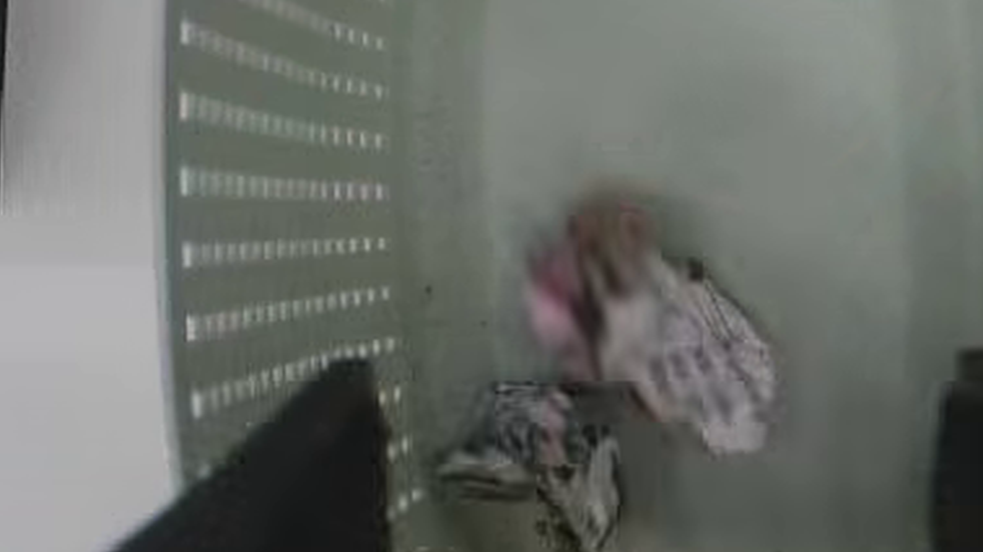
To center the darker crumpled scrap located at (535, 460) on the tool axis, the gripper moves 1 inch to the left and 4 inches down.
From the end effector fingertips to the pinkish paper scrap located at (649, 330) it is 6 inches.
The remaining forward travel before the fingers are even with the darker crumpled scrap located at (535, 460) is 4 inches.
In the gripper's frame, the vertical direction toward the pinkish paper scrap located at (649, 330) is down.
